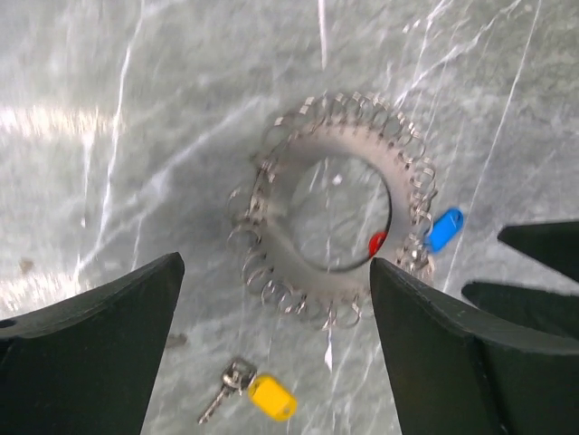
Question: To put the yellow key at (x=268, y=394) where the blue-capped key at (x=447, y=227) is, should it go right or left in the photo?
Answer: right

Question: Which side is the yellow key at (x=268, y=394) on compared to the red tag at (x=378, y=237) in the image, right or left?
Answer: left

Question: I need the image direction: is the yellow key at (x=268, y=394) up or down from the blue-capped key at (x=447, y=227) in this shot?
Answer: down

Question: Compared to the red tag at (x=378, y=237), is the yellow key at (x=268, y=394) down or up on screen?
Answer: down

